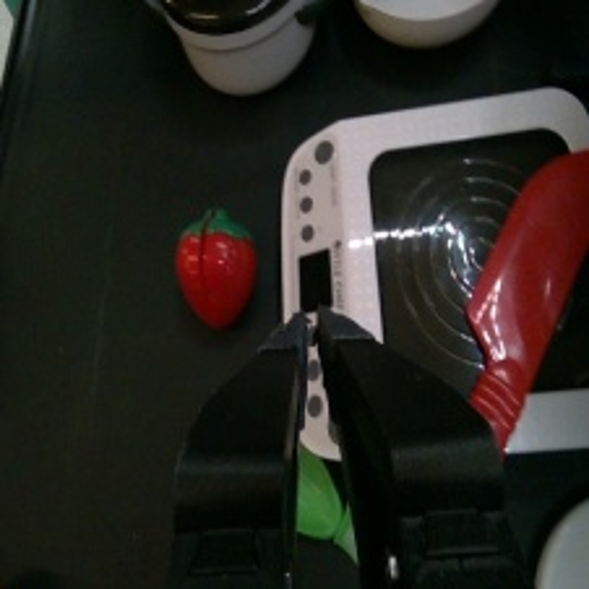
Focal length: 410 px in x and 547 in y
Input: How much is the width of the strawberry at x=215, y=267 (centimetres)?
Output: 4.7 centimetres
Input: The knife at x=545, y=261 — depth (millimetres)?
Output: 209 millimetres
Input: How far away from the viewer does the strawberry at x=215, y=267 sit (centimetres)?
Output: 23.2 centimetres
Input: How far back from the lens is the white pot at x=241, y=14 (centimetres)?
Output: 26.4 centimetres
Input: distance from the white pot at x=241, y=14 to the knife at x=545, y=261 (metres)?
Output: 0.211 metres
